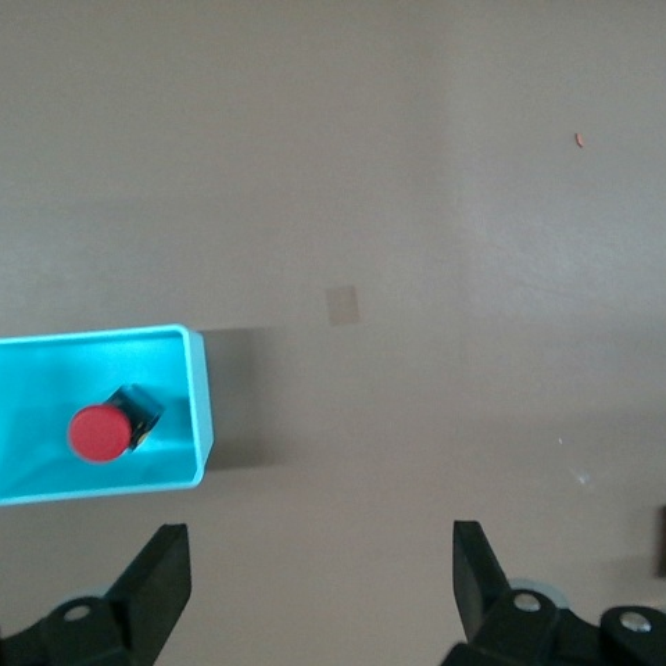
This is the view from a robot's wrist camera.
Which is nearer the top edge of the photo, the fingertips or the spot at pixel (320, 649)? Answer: the fingertips
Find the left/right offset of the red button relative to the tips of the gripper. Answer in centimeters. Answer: 15.4 cm to the left
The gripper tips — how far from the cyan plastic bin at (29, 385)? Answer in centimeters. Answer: 34.2 cm
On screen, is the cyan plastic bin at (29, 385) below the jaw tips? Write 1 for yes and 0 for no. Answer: 0
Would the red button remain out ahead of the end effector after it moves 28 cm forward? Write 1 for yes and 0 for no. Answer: 0
